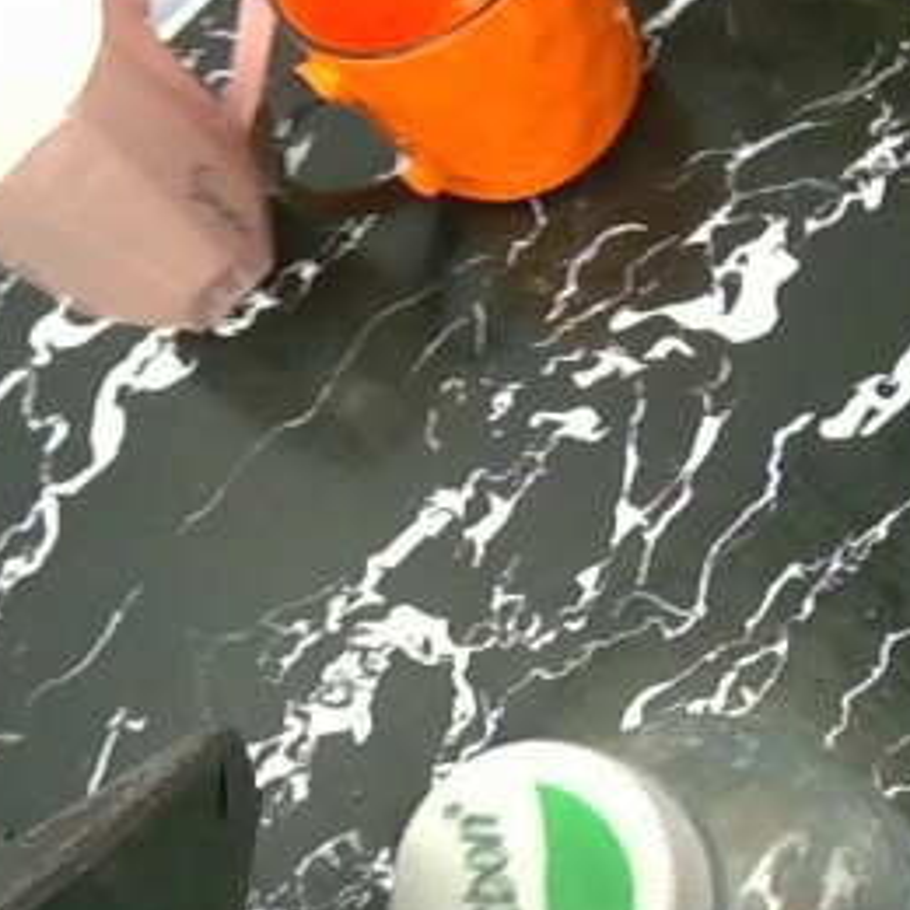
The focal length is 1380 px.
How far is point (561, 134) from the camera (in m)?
0.402
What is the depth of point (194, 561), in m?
0.436
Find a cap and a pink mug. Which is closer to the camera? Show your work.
Cap: pixel (554, 876), depth ≈ 13.8 cm
Pink mug: pixel (15, 103), depth ≈ 35.5 cm
Compare the depths: 13.8 < 35.5
Closer: cap
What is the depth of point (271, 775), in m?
0.410
